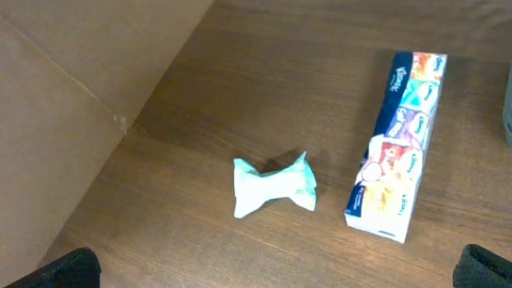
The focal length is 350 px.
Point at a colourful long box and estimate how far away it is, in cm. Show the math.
Location: (378, 211)
Endpoints: (373, 135), (426, 149)
Span in pixels = √((426 - 373)² + (149 - 135)²) = 55 px
Physical span ≈ 6.7 cm
Depth = focal length · physical span / span in pixels = 350 · 6.7 / 55 = 42.6 cm
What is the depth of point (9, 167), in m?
0.488
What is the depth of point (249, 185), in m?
0.485
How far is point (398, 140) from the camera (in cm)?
44.2
